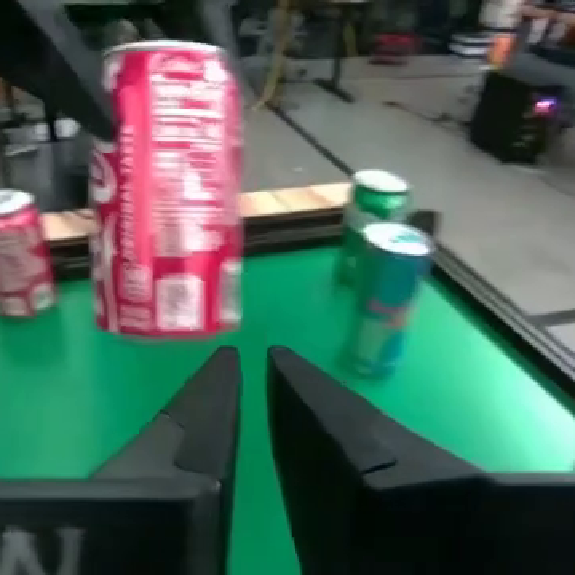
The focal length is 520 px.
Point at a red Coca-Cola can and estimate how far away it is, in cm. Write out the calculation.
Location: (163, 184)
Edge pixels: (163, 40), (167, 336)
Size in the image = √((167 − 163)² + (336 − 40)²) = 296 px
Actual size ≈ 11.6 cm
Distance = focal length × actual size / size in the image = 520 × 11.6 / 296 = 20.4 cm
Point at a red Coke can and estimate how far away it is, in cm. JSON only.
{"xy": [11, 248], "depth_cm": 48.8}
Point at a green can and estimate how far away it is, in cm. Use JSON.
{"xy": [380, 190], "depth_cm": 53.6}
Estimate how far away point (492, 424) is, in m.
0.436
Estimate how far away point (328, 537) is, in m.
0.071
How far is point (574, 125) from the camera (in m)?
3.054
